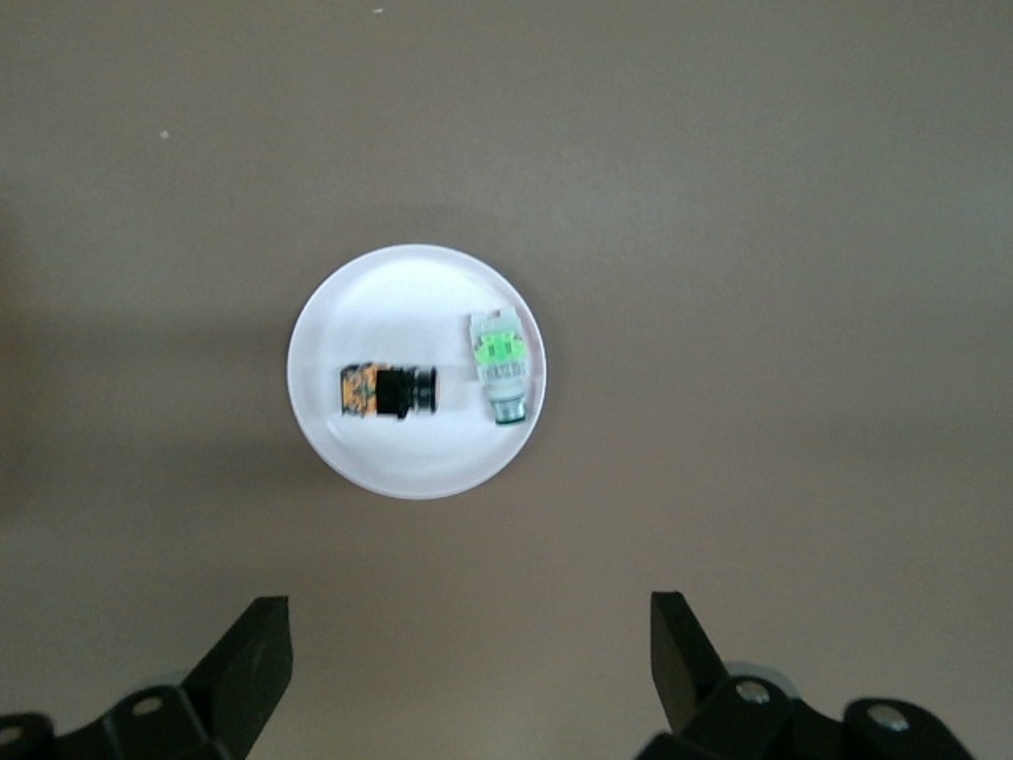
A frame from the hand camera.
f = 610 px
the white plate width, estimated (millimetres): 183
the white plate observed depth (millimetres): 441
